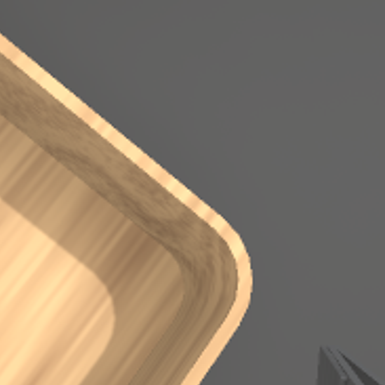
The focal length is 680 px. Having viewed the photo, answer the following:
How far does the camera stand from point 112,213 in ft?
0.74

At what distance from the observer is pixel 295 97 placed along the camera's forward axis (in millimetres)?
262

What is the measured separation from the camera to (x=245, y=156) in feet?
0.82

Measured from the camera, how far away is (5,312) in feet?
0.69
